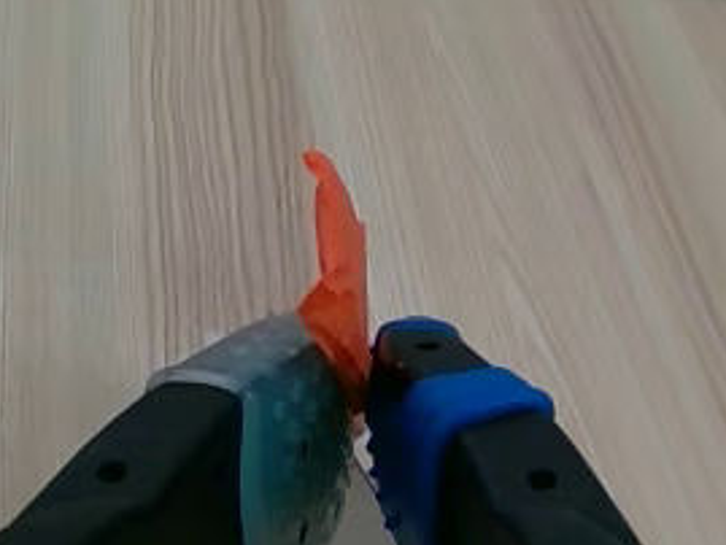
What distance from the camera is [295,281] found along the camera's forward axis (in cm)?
44.3

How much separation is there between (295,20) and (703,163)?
0.227 meters

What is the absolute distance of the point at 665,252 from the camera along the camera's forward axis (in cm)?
50.4

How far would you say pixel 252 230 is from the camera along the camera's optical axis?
1.495 feet

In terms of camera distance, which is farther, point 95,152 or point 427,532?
point 95,152

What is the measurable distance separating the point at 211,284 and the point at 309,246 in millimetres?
47

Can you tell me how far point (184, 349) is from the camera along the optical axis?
0.410 metres

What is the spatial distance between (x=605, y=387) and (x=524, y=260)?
0.072m

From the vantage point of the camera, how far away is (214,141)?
484mm

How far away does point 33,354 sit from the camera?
0.394 meters

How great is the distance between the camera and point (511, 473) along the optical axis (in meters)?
0.090

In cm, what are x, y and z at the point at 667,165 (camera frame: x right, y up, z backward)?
(16.0, 5.6, -54.7)

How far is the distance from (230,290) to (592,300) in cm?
16.2

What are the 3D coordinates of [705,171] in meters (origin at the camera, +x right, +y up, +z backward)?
(0.183, 0.054, -0.553)

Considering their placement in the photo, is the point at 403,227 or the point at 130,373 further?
the point at 403,227

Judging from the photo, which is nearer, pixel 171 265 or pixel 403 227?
pixel 171 265

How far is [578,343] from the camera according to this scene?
456mm
